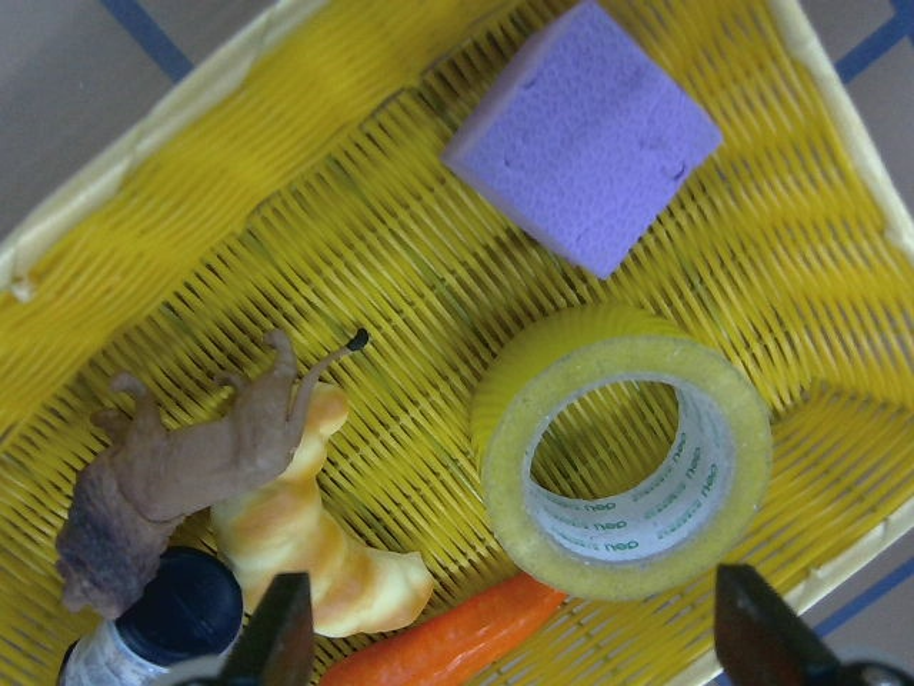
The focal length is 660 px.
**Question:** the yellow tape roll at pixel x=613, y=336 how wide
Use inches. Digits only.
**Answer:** 4.6

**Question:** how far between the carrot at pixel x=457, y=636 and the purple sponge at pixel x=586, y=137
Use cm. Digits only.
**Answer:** 21.7

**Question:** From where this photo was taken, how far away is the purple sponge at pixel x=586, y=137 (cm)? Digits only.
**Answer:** 19.1

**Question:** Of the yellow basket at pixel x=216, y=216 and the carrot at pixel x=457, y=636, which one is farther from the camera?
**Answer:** carrot

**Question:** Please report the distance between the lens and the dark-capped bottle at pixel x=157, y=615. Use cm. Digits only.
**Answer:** 23.1

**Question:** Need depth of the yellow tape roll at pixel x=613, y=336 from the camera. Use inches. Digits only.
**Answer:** 9.0

